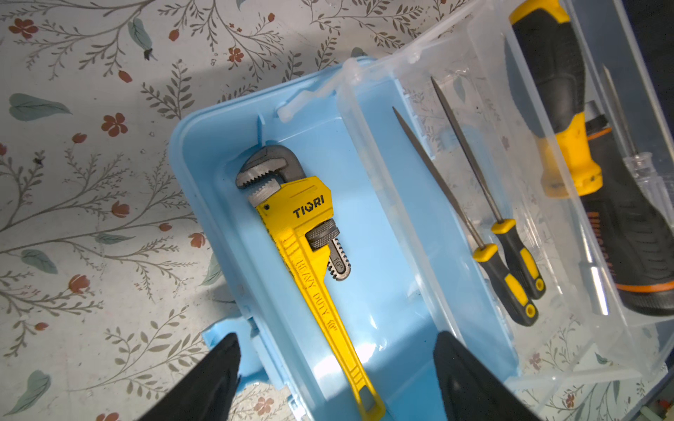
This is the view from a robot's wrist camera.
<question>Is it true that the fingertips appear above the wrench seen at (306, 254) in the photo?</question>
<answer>no</answer>
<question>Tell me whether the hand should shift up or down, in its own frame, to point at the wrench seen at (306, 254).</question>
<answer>down</answer>
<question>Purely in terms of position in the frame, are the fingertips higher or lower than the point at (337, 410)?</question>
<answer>higher</answer>
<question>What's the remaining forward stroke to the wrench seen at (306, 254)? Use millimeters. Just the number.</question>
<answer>99</answer>
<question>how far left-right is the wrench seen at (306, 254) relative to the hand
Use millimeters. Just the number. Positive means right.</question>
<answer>-24</answer>
